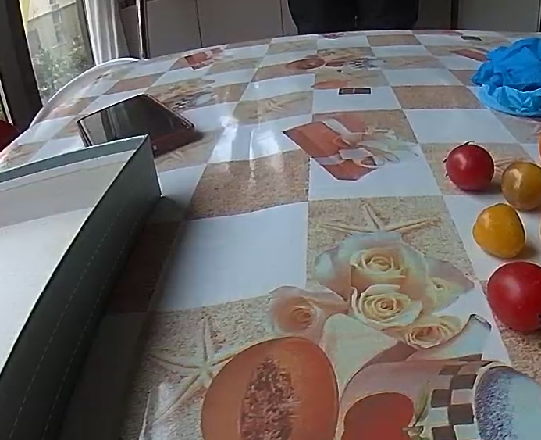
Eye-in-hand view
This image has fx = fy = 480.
Question: From the camera, how far is point (268, 307)?
Answer: Roughly 7 inches from the viewpoint.

Question: Estimate how far from the lens point (178, 94) is.
Answer: About 19 inches from the camera.

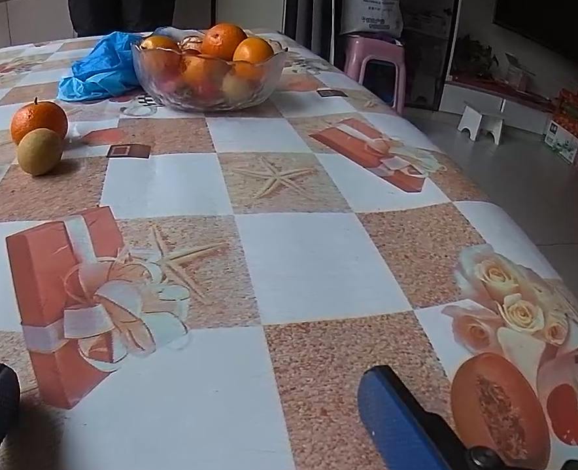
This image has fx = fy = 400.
Question: From the camera, how far is point (18, 19)?
Answer: Roughly 47 inches from the viewpoint.

Question: Estimate how far from the lens point (31, 330) is.
Answer: About 4 inches from the camera.

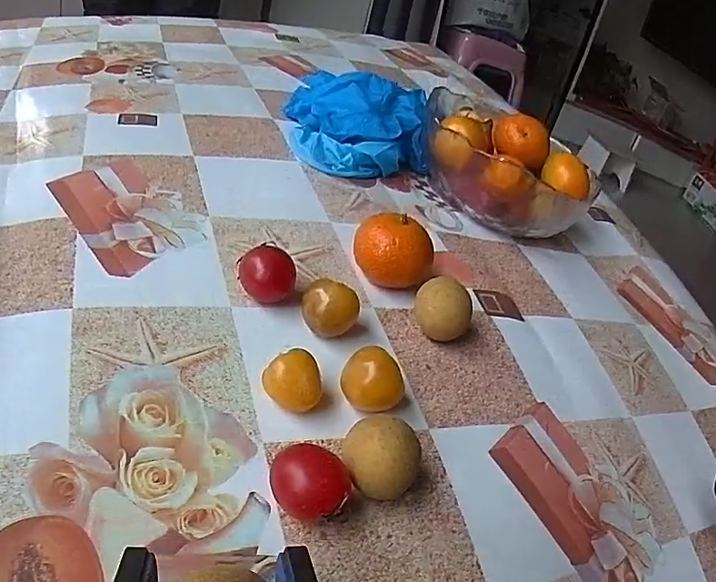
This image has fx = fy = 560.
Question: From the camera, how far is point (44, 403)?
Answer: Roughly 6 inches from the viewpoint.

Question: Estimate how far from the lens point (313, 248) is.
Answer: About 11 inches from the camera.

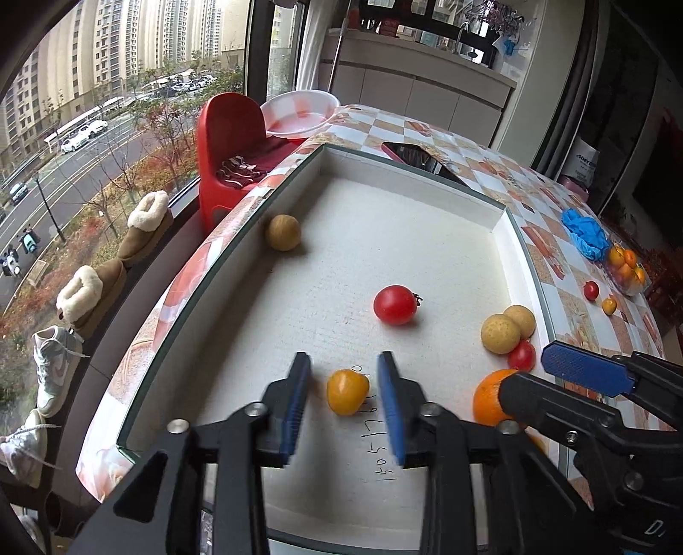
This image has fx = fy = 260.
Question: From the camera, how far is point (181, 318)?
Answer: Roughly 4 inches from the viewpoint.

Question: Estimate how far from the lens point (278, 93) is.
Answer: About 49 inches from the camera.

